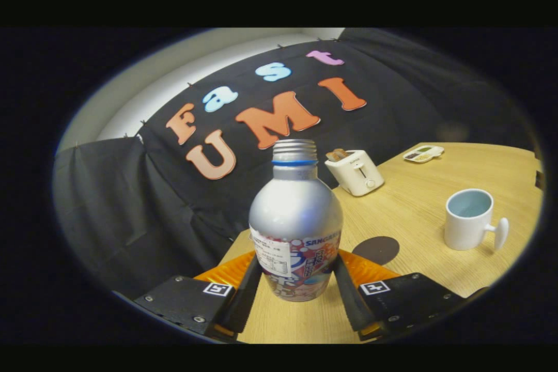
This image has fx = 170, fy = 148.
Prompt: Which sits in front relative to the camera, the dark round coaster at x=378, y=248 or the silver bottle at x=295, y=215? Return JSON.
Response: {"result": "silver bottle"}

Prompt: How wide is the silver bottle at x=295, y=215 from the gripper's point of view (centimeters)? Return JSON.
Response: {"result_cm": 6}

